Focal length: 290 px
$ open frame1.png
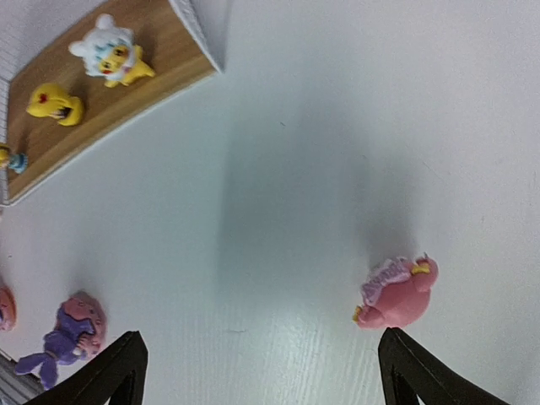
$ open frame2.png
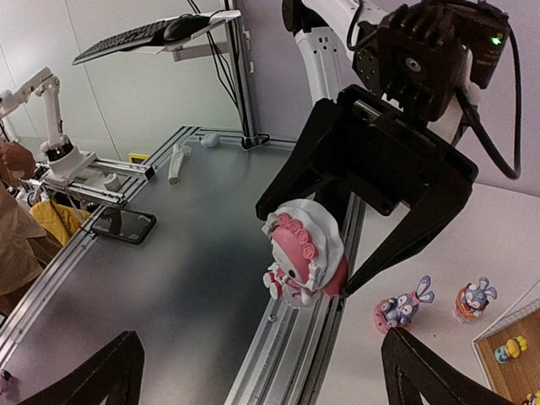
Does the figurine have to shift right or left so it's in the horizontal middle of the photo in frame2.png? Left.
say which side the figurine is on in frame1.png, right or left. Left.
